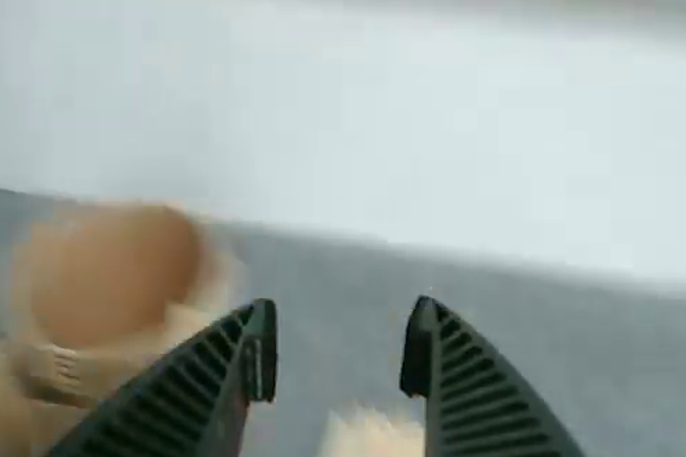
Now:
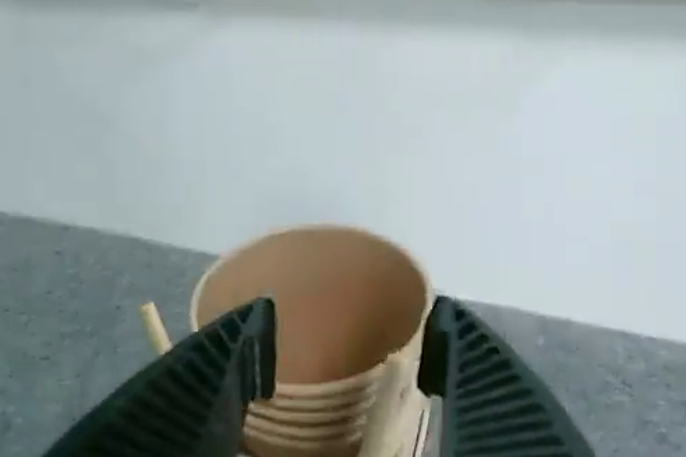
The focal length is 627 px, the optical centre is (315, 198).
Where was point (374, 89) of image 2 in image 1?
[213, 48]
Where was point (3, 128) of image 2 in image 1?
out of view
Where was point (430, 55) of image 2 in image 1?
[263, 18]
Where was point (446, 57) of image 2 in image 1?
[279, 21]
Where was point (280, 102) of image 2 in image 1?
[121, 56]
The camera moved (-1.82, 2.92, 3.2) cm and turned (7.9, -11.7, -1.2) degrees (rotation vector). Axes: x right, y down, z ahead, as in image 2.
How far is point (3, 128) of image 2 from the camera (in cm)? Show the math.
In image 1: out of view, so can't triangulate
Depth by eye ≈ 57.5 cm
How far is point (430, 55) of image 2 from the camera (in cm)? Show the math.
In image 1: (263, 18)
Lens distortion: small
With the camera's turn undone = (263, 18) rotated by (-7.9, 11.7, 1.2) degrees = (394, 109)
Parallax in y = 109 - 55 = 54 px
Pixels from centre = 109 - 198 = -89 px
Depth = (focal length * move down - pixels from centre * move ahead) / parallax = (627 * 2.92 - (-89) * 3.2) / 54 = (1830.84 - (-284.8)) / 54 = 2115.64 / 54 = 39.2 cm
